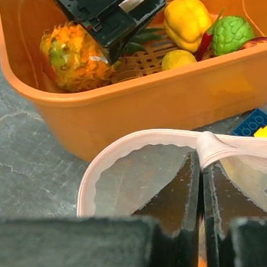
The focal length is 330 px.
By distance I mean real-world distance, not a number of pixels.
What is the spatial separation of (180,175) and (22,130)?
1.479ft

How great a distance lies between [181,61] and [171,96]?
0.446 ft

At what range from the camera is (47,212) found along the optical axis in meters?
0.451

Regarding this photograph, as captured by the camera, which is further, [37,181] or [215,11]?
[215,11]

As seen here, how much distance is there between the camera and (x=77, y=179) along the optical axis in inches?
18.59

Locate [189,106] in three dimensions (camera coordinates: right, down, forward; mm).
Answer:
(67, -32, 394)

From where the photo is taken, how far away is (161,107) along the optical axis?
37.5cm

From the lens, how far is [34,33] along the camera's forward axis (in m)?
0.516

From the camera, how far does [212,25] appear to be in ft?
1.671

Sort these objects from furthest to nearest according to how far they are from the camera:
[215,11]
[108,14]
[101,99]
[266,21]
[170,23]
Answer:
[215,11] → [170,23] → [266,21] → [108,14] → [101,99]

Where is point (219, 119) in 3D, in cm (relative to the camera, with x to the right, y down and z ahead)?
(12.2, -2.0, 45.8)

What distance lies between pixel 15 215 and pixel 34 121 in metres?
0.144

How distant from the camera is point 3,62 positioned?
0.368 meters

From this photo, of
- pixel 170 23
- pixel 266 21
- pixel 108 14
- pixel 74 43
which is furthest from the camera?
pixel 170 23

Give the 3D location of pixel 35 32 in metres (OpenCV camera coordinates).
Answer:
(-0.139, -0.149, 0.518)

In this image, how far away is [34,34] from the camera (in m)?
0.516

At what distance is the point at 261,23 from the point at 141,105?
0.959 ft

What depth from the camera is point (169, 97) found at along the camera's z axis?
14.36 inches

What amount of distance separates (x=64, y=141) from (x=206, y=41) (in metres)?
0.269

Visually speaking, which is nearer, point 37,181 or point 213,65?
point 213,65

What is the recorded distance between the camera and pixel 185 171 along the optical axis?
117 millimetres

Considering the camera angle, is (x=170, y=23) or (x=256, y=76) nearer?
(x=256, y=76)

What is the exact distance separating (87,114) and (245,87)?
19.3 centimetres
